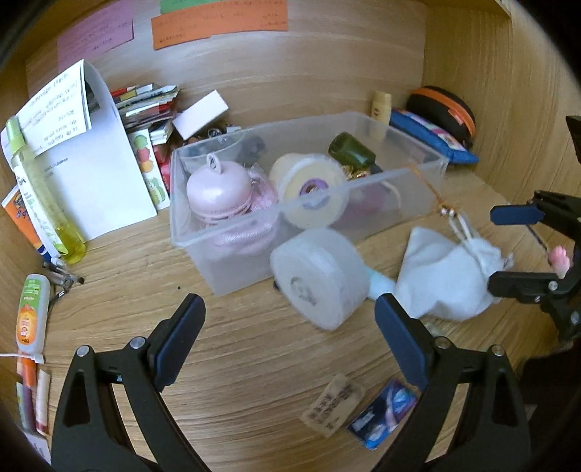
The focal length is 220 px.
(1) Compared with point <293, 283>, is point <210, 192> farther from the camera? Yes or no?
Solution: yes
(2) what is the distance from camera to point <204, 162> minus the distance to point <427, 152>
Report lengths in mm.
Solution: 52
(3) From where this photo was taken, how far away is point <287, 394> (mm)?
Solution: 118
(4) Say how far point <287, 394> is from point <204, 162>. Report lengths in mm.
Solution: 256
(5) Tell me: point <318, 391> or point <341, 75>, which is nearer the camera?
Solution: point <318, 391>
